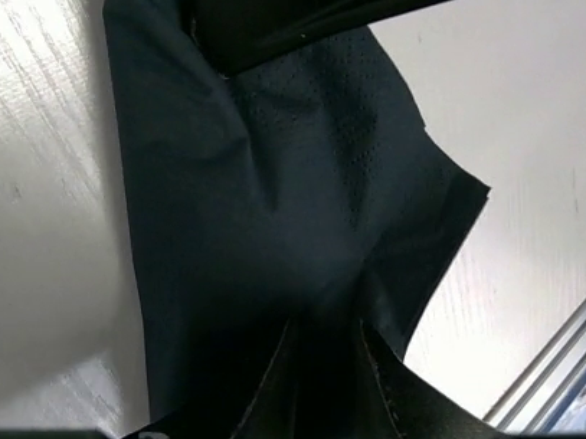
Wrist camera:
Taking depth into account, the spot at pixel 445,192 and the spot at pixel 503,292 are 98 millimeters apart.
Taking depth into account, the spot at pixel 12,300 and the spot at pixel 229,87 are 67 millimeters apart.
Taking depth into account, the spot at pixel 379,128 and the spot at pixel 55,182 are 89 millimeters apart.
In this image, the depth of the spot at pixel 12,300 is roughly 122 millimeters.
